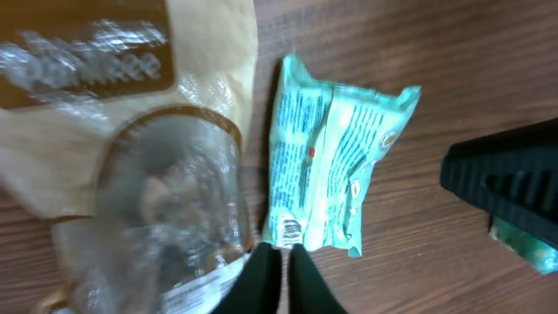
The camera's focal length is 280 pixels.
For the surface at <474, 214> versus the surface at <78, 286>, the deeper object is the surface at <474, 214>.
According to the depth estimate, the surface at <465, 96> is 201 millimeters from the camera.
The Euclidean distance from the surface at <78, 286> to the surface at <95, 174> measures 59 millimeters.
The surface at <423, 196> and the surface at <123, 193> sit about 208 millimeters from each other.
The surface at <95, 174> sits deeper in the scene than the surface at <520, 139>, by 27 millimeters.
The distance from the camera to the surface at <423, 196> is 222 millimeters.
